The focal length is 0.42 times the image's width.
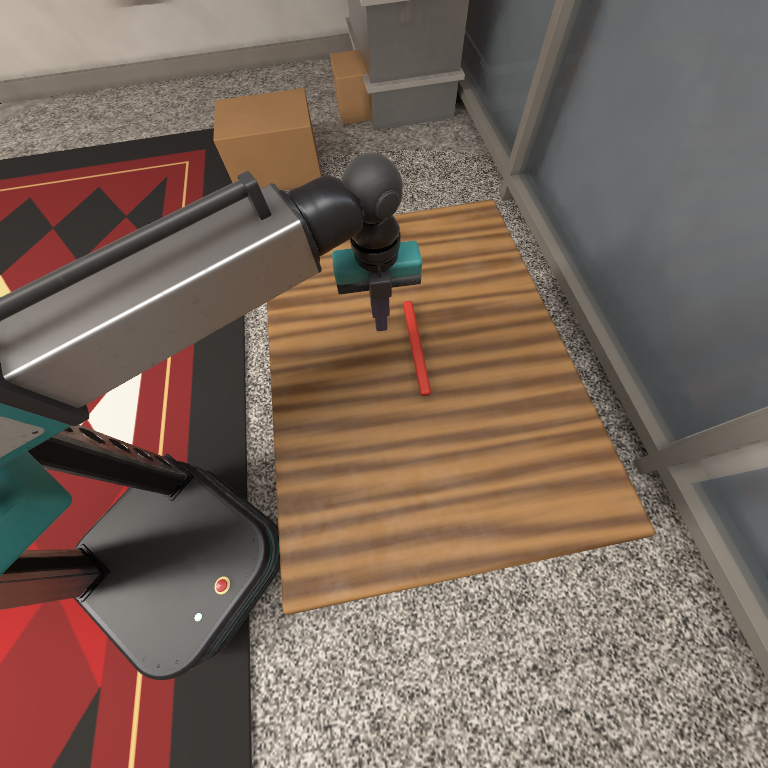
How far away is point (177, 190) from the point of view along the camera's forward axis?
2.255 m

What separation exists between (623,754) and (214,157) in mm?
3588

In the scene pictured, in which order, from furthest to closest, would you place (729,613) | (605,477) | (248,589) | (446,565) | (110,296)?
(729,613) > (248,589) > (605,477) > (446,565) > (110,296)

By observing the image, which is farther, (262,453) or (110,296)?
(262,453)

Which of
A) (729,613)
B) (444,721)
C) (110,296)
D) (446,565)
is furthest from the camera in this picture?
(729,613)

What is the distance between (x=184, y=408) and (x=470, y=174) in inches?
86.71

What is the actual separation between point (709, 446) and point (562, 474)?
78.7cm

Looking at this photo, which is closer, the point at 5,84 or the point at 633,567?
the point at 633,567

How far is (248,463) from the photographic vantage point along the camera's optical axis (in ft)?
4.872

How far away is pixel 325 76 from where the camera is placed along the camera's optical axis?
2.837 meters

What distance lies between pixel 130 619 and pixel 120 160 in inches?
113.82

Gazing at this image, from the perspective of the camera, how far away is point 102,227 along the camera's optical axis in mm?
2130

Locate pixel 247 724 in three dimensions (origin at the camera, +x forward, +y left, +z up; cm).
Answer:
(110.6, 44.0, -109.7)

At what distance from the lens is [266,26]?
9.070 ft

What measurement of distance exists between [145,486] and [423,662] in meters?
1.073

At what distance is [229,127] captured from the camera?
1.960 metres

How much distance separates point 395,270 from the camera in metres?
0.500

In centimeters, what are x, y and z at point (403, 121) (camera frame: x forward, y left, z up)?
(247.4, -14.1, 189.3)

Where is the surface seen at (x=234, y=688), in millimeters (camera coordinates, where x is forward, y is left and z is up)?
(1146, 499, -1017)

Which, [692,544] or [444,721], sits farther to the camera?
[692,544]

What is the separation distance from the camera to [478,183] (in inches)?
86.78

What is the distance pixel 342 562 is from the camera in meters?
0.632

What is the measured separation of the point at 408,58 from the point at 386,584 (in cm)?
286.3
